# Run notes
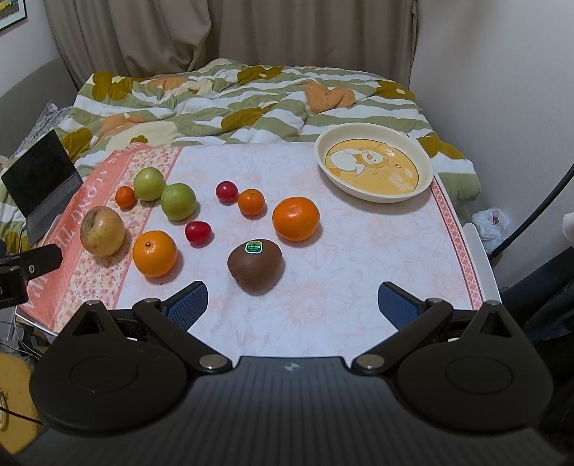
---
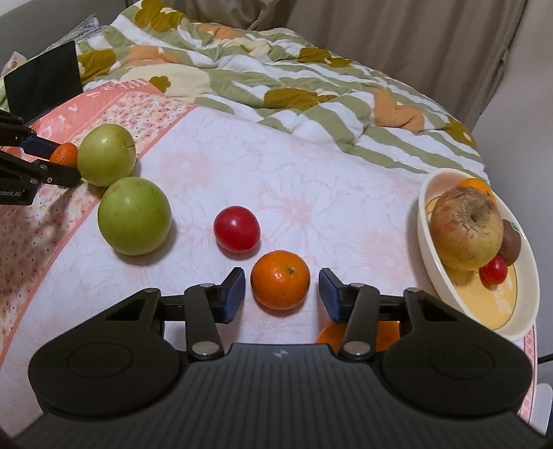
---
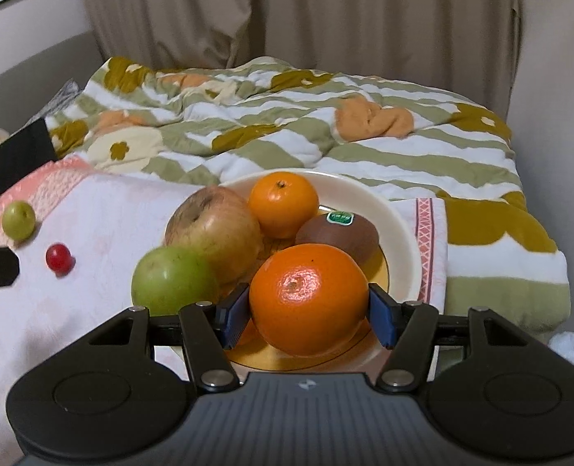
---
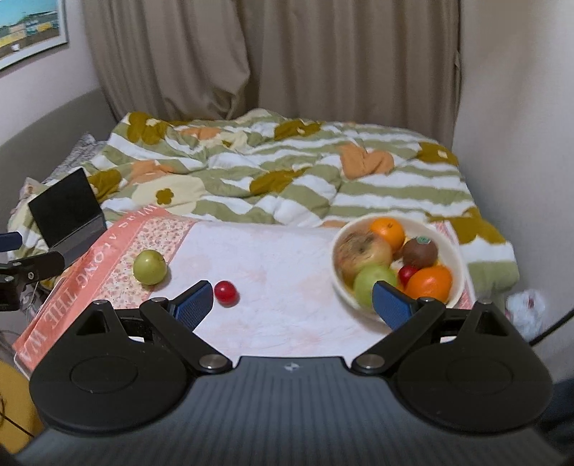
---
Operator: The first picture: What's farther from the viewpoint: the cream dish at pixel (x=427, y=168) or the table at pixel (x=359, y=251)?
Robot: cream dish
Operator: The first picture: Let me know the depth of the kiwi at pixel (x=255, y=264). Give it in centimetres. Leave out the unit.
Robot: 28
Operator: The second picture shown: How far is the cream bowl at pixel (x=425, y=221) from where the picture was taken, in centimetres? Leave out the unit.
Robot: 18
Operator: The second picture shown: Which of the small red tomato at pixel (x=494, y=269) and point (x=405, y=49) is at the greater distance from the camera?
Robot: point (x=405, y=49)
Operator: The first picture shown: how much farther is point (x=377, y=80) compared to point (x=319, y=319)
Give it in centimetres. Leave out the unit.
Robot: 82
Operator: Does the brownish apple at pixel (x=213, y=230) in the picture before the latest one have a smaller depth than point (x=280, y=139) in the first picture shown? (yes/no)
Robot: Yes
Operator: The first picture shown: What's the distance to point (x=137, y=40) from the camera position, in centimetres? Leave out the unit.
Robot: 104
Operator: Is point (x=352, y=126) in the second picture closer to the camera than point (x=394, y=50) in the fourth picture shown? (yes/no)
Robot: Yes
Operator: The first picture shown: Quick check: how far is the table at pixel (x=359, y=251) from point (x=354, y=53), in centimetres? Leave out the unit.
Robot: 142
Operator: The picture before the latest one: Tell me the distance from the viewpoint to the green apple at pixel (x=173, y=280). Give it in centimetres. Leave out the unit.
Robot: 15
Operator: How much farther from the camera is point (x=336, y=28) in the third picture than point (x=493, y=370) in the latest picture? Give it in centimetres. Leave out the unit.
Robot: 104
